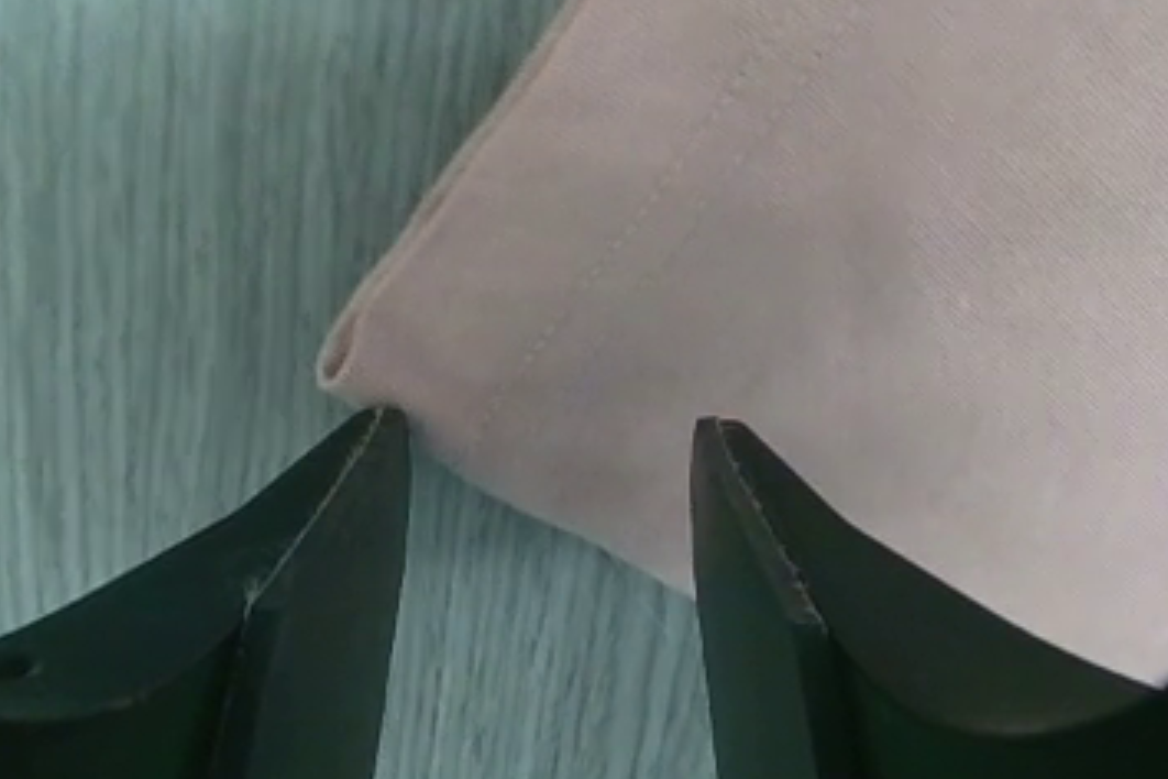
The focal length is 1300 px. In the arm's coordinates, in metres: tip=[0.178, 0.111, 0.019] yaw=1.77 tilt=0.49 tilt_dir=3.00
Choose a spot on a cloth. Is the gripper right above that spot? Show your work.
Cloth: pixel (1067, 113)
Spot straight below the gripper: (526, 413)
Gap right in the picture ≈ 0.065 m
Gap up in the picture ≈ 0.036 m
Picture right, in the arm's axes = (cos(yaw), sin(yaw)) = (cos(1.77), sin(1.77)) = (-0.198, 0.980)
Picture up, in the arm's axes = (-sin(yaw), cos(yaw)) = (-0.980, -0.198)
Move = gap right * picture right + gap up * picture up = 0.065 * (-0.198, 0.980) + 0.036 * (-0.980, -0.198) = (-0.048, 0.057) m
Target = tip + move = (0.178, 0.111) + (-0.048, 0.057) = (0.130, 0.168) m
Length of the move = sqrt((-0.048)^2 + 0.057^2) = 0.075 m
Lined up (within 0.02 m)? 0.075 >= 0.02, so no
